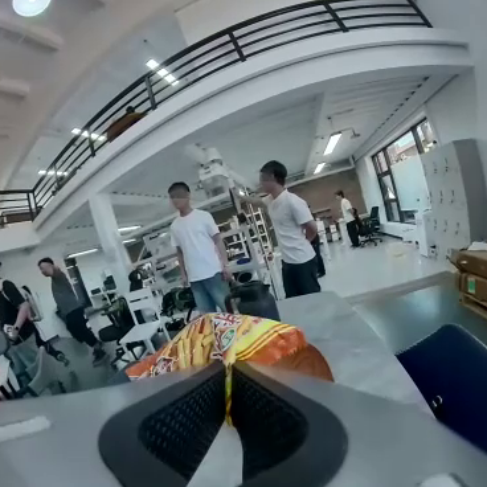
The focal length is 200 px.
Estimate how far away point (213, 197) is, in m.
2.14
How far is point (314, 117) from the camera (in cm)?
254.6
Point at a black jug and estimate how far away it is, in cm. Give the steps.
Location: (253, 298)
Endpoints: (230, 294), (274, 301)
Size in pixels = sqrt((274 - 230)**2 + (301 - 294)**2) = 45 px
Real size ~ 15.7 cm
Depth = focal length * real size / size in pixels = 200 * 15.7 / 45 = 69.8 cm
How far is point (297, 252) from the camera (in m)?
1.54
